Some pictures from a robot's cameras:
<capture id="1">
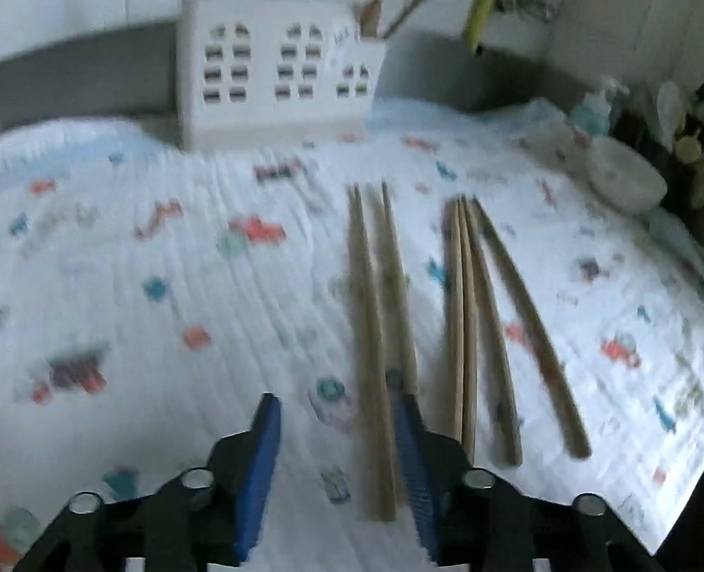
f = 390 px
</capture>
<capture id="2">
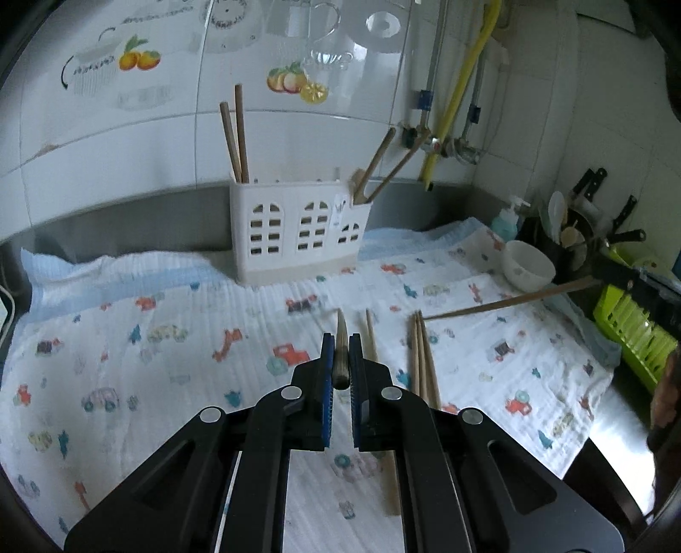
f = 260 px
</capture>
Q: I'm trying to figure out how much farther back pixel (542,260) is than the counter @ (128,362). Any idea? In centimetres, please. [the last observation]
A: The camera's distance to pixel (542,260) is greater than its distance to the counter @ (128,362) by 24 cm.
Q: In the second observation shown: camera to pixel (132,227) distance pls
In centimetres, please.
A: The z-distance from the camera to pixel (132,227) is 29 cm.
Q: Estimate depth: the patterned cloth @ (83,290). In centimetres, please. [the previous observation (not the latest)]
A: Seen from the camera, the patterned cloth @ (83,290) lies at a depth of 18 cm.
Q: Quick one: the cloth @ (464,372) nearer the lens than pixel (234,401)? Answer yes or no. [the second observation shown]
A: No
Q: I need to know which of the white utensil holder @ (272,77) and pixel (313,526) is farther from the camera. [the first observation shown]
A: Of the pair the white utensil holder @ (272,77) and pixel (313,526), the one farther out is the white utensil holder @ (272,77).
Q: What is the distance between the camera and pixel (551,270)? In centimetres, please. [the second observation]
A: Judging by eye, pixel (551,270) is 41 cm from the camera.
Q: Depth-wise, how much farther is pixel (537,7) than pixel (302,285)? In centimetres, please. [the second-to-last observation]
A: The depth of pixel (537,7) minus the depth of pixel (302,285) comes out to 18 cm.
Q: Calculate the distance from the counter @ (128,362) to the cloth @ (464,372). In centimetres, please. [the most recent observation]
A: The counter @ (128,362) and the cloth @ (464,372) sit about 38 cm from each other.
